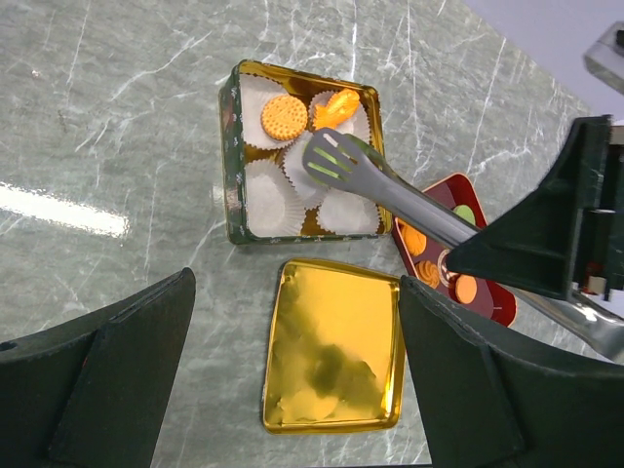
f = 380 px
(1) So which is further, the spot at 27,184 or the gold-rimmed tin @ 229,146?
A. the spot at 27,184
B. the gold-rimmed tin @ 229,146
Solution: B
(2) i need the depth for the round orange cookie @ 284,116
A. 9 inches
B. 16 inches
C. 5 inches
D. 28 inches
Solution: B
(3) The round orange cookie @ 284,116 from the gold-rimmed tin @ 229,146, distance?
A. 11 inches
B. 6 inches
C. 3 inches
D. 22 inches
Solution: C
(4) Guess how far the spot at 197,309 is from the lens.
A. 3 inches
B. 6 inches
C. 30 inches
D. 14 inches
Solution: D
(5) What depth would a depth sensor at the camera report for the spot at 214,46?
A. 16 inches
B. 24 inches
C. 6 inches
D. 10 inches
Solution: A
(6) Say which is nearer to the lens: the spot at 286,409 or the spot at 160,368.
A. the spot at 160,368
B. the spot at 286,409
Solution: A
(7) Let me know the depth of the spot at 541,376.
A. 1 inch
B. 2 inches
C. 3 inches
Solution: B
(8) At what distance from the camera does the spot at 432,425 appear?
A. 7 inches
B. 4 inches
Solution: B
